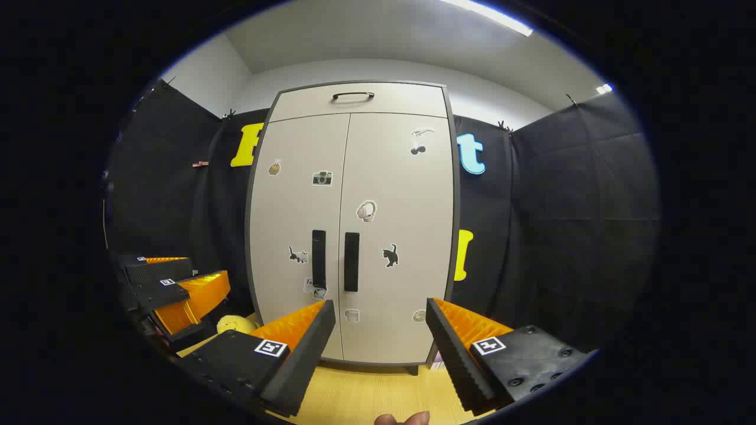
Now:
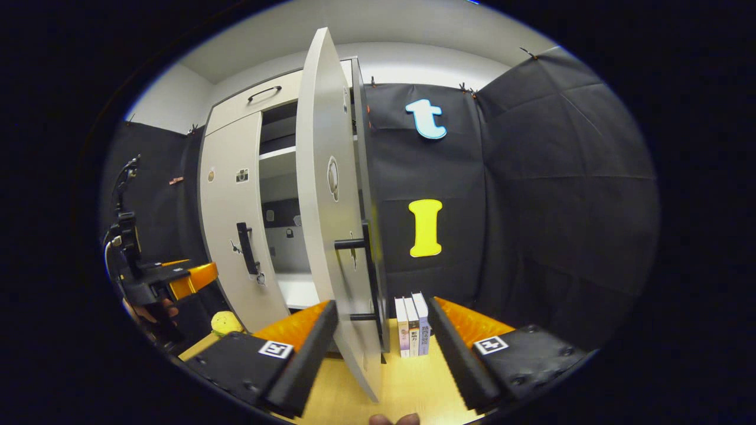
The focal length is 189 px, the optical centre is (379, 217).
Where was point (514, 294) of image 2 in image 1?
[521, 318]
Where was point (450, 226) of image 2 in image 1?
[476, 256]
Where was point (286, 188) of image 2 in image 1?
hidden
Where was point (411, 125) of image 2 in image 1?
[457, 157]
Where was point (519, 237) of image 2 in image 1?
[533, 268]
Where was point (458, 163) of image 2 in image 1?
[490, 198]
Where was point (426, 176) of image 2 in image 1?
[462, 207]
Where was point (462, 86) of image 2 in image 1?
[500, 124]
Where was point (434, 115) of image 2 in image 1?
[477, 151]
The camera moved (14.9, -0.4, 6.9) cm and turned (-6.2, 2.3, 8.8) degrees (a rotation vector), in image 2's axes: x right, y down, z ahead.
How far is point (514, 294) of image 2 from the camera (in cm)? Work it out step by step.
In image 1: (521, 318)
Lens distortion: too large to triangulate
Estimated depth: about 62.2 cm
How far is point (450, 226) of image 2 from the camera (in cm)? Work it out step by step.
In image 1: (476, 256)
Lens distortion: too large to triangulate
Estimated depth: about 83.6 cm
